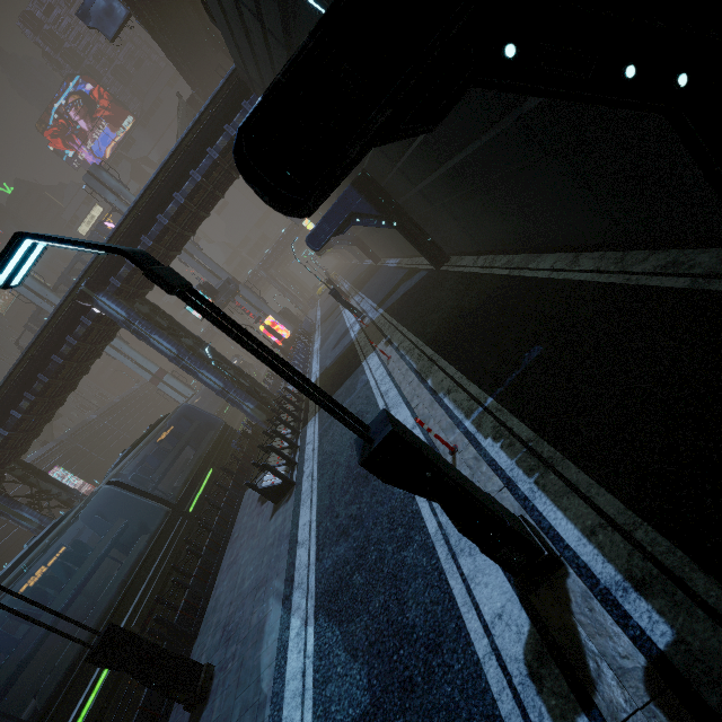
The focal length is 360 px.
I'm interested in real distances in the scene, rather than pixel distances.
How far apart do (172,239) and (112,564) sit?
653 inches

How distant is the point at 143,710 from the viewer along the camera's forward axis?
7.98 metres

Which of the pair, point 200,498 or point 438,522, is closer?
point 438,522

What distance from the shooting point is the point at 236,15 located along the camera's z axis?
1076 cm

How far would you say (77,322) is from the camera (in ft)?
61.5

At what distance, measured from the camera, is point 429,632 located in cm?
454

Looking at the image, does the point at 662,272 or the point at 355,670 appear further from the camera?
the point at 662,272

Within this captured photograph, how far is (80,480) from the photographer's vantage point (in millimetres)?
39875

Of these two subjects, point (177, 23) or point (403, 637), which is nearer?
point (403, 637)

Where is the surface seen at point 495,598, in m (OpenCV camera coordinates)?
(1.55, 2.73, 4.16)

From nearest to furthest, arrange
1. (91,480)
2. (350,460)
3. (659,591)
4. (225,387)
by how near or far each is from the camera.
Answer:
(659,591)
(350,460)
(225,387)
(91,480)

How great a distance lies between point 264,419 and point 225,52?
31103 millimetres

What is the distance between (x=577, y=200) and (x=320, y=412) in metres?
11.3

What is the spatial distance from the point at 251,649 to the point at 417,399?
20.8ft

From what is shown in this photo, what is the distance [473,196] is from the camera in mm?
9531

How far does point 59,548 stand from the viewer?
10.8m

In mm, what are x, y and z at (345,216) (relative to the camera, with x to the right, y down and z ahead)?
(-595, -5663, 14102)

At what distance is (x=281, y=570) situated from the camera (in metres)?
8.64

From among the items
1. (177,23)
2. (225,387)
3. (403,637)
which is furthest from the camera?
(177,23)

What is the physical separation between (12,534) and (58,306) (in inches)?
1081

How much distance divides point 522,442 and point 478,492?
6.49 feet

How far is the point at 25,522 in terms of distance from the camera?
2119 cm

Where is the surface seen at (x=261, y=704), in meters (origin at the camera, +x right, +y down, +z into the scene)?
(-1.68, 5.79, 6.08)
